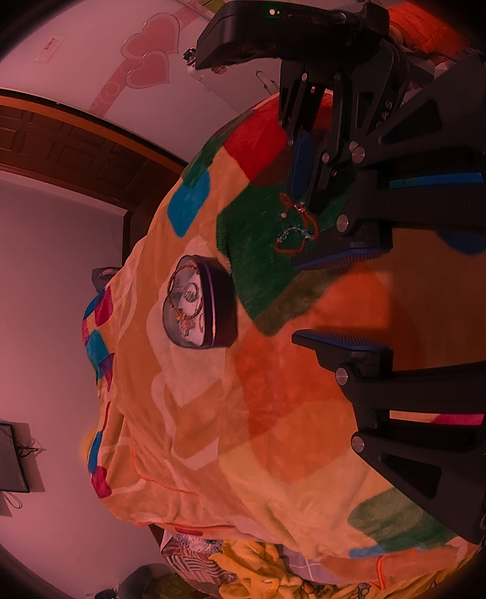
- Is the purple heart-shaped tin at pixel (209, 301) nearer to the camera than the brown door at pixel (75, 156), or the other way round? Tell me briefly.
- It's the purple heart-shaped tin.
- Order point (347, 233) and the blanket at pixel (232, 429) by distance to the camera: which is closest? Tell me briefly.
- That's point (347, 233).
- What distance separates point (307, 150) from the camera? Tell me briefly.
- Roughly 15.3 centimetres.
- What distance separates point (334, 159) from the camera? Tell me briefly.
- 11.3 centimetres from the camera.
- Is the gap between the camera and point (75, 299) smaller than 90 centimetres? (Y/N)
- N.
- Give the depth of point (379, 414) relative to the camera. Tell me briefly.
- About 6.3 centimetres from the camera.
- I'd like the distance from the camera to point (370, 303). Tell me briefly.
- It's roughly 12.3 centimetres from the lens.
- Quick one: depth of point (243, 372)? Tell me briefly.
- Point (243, 372) sits about 19.8 centimetres away.
